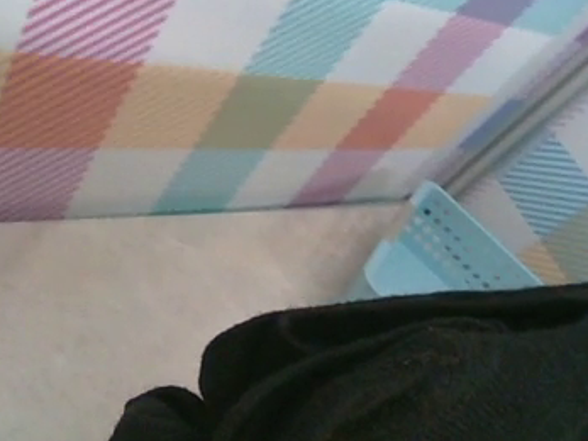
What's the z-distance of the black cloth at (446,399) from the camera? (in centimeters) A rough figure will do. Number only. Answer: 10
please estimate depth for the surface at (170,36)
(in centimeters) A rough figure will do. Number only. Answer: 44
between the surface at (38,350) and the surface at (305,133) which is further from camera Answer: surface at (305,133)
